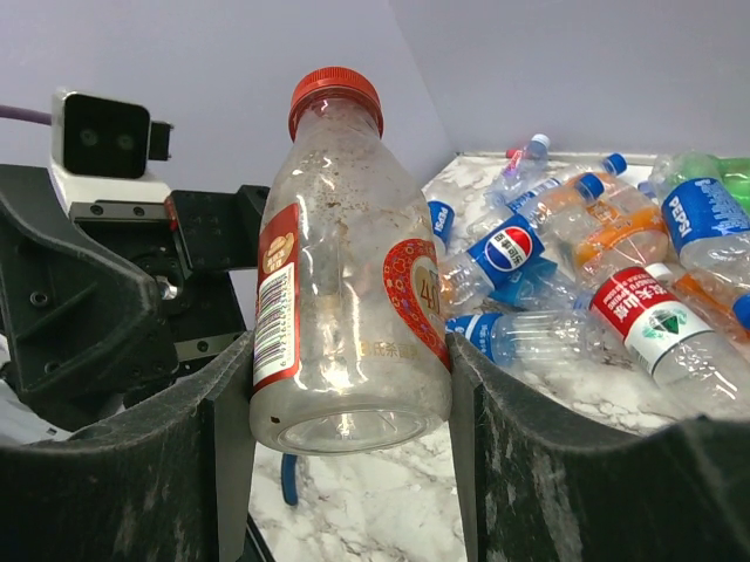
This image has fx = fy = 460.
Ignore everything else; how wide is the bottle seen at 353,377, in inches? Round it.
The width across the bottle seen at 353,377 works out to 2 in.
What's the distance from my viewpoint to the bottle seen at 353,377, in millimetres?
From the viewpoint of this photo, the bottle seen at 353,377 is 107 mm away.
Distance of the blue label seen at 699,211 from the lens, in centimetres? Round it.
Measured from the camera, the blue label seen at 699,211 is 44 cm away.
